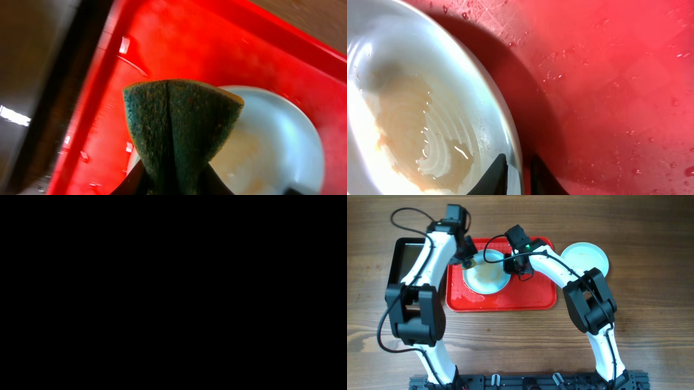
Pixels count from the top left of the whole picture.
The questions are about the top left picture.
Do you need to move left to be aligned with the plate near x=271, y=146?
No.
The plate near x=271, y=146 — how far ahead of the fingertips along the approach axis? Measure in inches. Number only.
2.8
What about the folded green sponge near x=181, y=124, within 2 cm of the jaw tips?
No.
